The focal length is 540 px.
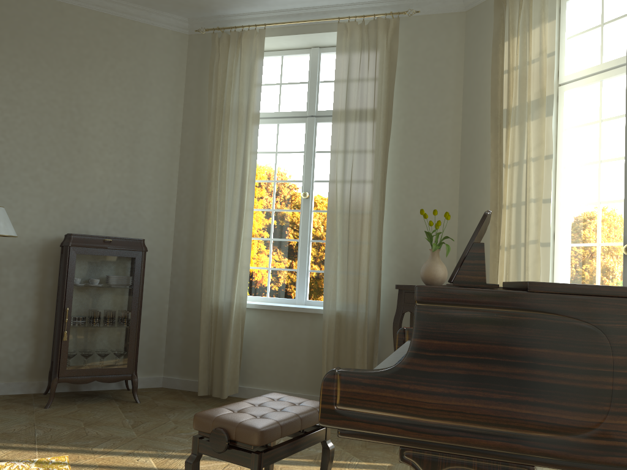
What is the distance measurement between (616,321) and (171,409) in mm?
3850

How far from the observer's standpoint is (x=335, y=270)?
467 centimetres

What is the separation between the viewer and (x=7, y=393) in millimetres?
4594

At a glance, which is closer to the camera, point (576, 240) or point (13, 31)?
point (576, 240)

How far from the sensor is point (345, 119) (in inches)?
186

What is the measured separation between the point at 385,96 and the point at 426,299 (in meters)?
3.53

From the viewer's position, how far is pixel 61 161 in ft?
16.0

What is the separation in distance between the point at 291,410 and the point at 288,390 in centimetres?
253

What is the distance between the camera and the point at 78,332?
438 centimetres

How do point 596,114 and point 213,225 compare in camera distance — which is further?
point 213,225

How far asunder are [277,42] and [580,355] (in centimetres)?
466

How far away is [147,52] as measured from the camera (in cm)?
526

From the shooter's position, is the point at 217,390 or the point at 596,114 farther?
the point at 217,390

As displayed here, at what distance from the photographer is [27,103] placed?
4.76m

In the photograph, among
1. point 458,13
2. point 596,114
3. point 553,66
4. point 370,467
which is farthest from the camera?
point 458,13

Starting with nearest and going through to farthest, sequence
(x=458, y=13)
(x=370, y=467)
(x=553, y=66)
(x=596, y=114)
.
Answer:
1. (x=370, y=467)
2. (x=553, y=66)
3. (x=596, y=114)
4. (x=458, y=13)

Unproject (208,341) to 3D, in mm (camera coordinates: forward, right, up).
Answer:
(4919, -951, -962)

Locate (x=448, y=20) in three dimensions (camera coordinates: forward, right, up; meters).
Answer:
(4.71, 1.17, 1.86)

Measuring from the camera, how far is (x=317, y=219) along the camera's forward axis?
5.24 m

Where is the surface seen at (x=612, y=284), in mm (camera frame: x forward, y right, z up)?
(3642, 2006, -335)

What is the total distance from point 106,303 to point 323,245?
2001 millimetres

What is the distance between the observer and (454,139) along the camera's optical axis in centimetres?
461

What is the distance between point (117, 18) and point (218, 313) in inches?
116
